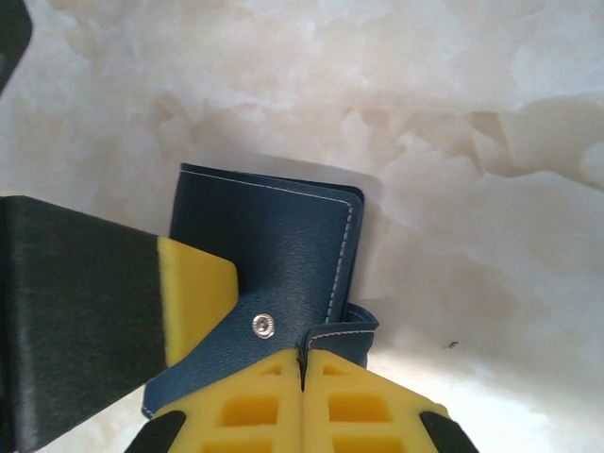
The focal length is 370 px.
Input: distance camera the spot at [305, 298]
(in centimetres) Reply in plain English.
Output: The range from the camera to the spot at [305, 298] is 13 cm.
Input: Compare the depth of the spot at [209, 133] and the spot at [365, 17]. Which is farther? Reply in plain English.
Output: Between the spot at [209, 133] and the spot at [365, 17], the greater distance from the camera belongs to the spot at [209, 133].
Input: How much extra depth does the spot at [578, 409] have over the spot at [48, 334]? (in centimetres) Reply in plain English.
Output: From the camera, the spot at [578, 409] is more distant than the spot at [48, 334] by 3 cm.
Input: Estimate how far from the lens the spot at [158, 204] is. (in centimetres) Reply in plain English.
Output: Measured from the camera, the spot at [158, 204] is 17 cm away.
